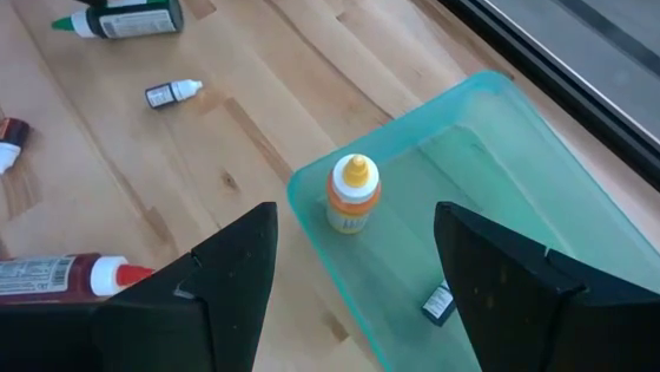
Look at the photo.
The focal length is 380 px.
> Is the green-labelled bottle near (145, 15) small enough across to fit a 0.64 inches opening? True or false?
False
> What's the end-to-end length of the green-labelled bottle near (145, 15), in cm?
13.5 centimetres.
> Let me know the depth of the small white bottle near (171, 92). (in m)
It's 0.343 metres away.
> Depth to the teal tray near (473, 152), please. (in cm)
Estimated at 33.7 centimetres.
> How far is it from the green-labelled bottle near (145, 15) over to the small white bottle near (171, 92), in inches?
Roughly 3.2 inches in a straight line.
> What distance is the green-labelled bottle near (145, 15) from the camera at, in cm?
Its depth is about 35.7 centimetres.
